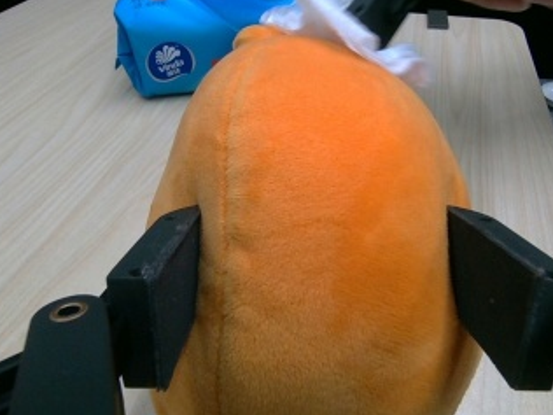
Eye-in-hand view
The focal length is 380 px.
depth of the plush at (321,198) 76 mm
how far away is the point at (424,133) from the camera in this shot 94 mm
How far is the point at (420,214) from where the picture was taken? 83 mm
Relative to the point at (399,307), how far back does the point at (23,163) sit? 191 mm
